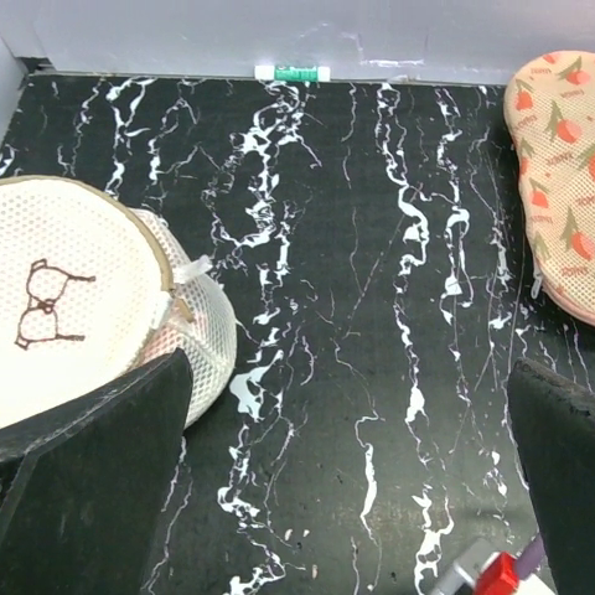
- What's the straight-line gap from fingertip to the laundry bag seen at 25,303, in centimeters? No need to be exact. Say it as you would aloud.
- twenty-six centimetres
